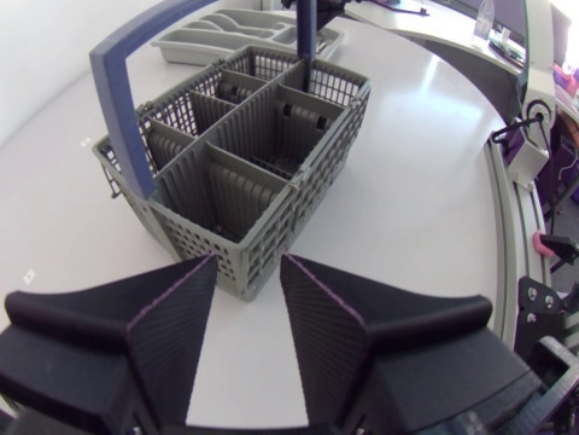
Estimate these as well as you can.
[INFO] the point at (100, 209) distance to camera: 0.27 m.
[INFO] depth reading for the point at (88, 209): 0.27 m.
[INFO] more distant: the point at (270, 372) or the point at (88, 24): The point at (88, 24).
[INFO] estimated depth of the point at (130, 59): 0.50 m.
